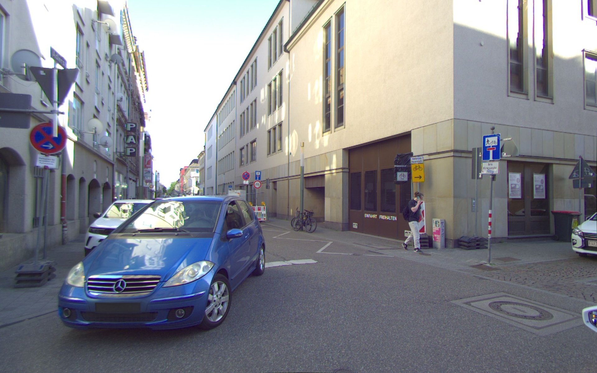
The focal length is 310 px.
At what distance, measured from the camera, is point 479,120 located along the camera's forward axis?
403 inches

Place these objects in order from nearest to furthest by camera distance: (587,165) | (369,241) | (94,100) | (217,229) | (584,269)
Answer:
(217,229) < (584,269) < (369,241) < (587,165) < (94,100)

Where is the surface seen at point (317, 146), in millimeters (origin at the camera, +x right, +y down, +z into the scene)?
(972, -2433, 18228)

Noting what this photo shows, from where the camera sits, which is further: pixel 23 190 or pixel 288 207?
pixel 288 207

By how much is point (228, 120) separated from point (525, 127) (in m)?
38.5

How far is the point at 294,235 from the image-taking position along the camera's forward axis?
12422 millimetres

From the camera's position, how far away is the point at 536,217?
11.3m

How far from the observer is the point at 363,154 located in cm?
1472

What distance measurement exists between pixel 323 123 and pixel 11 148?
1382 centimetres

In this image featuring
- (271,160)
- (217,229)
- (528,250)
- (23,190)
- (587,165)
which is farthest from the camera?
(271,160)

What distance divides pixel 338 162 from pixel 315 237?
5.47m

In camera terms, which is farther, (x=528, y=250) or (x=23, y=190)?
(x=528, y=250)

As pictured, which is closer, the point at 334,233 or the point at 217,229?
the point at 217,229

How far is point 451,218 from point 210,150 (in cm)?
5690

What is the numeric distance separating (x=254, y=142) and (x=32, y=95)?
2302 cm

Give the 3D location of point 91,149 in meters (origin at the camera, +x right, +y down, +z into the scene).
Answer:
(-9.74, -1.74, 14.22)

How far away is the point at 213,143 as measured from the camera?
57432 mm

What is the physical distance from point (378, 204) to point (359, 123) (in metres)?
3.75

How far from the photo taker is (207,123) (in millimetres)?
64839

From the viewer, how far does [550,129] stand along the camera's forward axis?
1147 cm

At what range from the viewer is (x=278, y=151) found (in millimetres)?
24571

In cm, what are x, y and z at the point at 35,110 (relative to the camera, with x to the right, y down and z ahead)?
(-683, -194, 790)

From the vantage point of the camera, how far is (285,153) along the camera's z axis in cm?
2293
